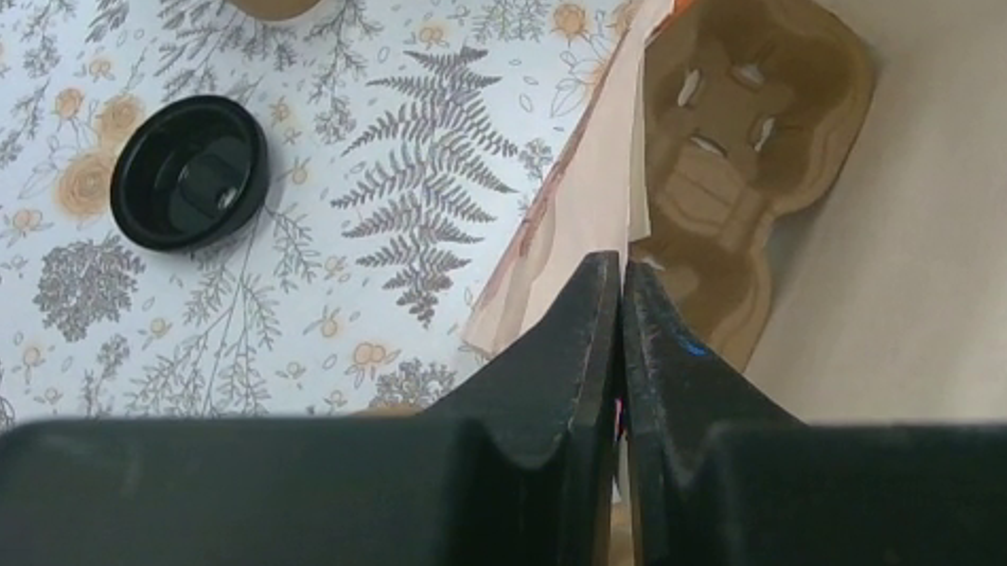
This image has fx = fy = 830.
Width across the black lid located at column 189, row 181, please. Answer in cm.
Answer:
9.1 centimeters
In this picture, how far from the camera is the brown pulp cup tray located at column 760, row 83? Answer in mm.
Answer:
I'd say 402 millimeters.
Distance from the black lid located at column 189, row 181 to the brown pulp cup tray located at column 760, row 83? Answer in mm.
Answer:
~316 millimeters
